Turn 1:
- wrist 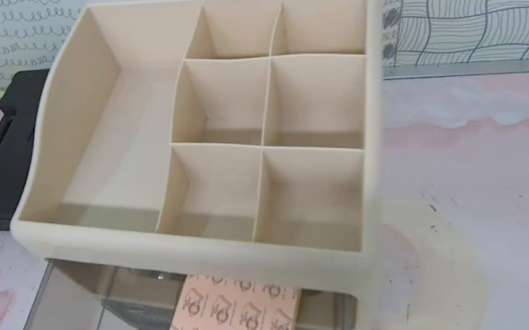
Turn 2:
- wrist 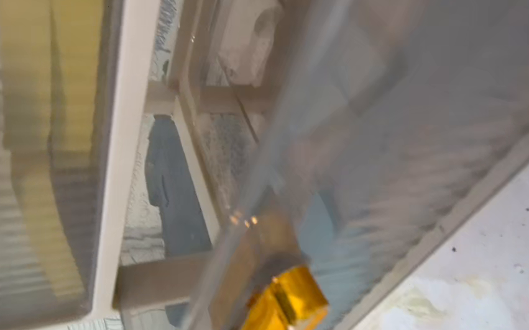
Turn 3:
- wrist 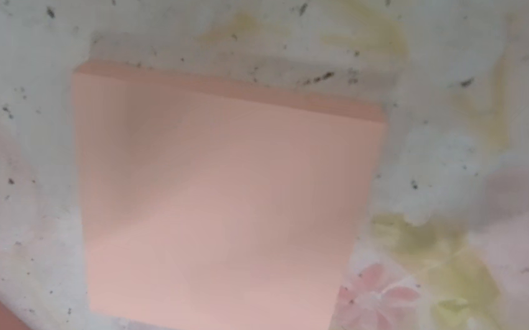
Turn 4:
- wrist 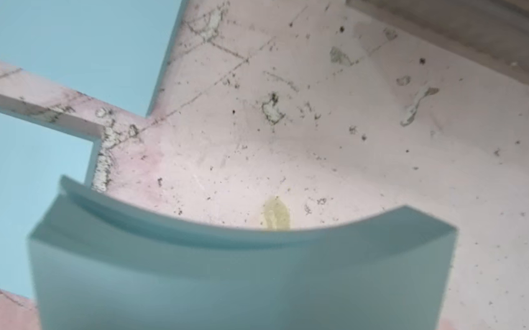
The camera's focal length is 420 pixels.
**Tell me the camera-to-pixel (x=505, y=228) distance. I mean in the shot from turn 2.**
Around 186 mm.

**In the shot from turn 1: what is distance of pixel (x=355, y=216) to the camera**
Around 230 mm.

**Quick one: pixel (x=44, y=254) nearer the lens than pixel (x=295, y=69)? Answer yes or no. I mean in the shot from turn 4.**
Yes.

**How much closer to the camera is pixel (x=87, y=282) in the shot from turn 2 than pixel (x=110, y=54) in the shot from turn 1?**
140 mm.

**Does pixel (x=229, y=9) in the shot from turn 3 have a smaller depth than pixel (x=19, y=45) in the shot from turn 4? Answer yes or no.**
Yes.

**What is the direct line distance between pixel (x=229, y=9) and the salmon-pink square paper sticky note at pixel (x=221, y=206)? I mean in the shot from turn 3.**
Around 47 mm.

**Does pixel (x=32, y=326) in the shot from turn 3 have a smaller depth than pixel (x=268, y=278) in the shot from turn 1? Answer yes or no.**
Yes.

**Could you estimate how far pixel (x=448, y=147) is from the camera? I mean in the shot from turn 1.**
Around 520 mm.

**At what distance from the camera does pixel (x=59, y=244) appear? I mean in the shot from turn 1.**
Around 225 mm.

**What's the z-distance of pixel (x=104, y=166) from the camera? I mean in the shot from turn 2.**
Around 130 mm.

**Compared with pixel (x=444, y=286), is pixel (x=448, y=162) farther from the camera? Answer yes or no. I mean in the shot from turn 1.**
Yes.

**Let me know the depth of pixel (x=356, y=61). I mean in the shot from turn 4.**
Around 191 mm.

